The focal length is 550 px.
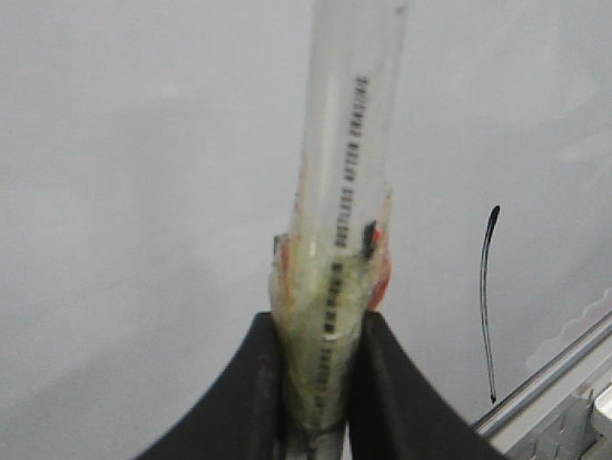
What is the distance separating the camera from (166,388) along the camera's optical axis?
0.196m

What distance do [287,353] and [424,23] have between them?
142 mm

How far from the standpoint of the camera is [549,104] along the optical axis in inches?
10.36

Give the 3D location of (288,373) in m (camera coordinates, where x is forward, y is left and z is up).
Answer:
(0.104, 0.003, -0.026)

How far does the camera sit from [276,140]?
17.9 centimetres

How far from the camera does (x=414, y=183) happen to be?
0.229 m

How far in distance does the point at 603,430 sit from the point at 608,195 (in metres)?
0.278

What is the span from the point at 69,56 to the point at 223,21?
0.042m

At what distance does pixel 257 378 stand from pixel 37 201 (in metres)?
0.089

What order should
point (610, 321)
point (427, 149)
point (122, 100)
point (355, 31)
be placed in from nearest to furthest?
1. point (355, 31)
2. point (122, 100)
3. point (427, 149)
4. point (610, 321)

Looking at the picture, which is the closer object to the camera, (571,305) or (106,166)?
(106,166)

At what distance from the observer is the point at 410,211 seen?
0.235m

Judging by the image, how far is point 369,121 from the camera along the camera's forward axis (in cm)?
8.6

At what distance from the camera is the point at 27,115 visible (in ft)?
0.439

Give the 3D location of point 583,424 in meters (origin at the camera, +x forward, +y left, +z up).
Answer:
(0.525, -0.261, -0.182)

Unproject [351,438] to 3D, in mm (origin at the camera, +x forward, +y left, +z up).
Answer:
(107, -9, -39)

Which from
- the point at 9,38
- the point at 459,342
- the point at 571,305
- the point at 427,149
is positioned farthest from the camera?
the point at 571,305

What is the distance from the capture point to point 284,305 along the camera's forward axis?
0.336 feet

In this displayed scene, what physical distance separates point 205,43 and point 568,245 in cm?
27.4

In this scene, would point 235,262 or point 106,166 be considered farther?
point 235,262

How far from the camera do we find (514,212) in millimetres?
286

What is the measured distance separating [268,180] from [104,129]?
0.057 metres

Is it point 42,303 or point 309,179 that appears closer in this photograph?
point 309,179
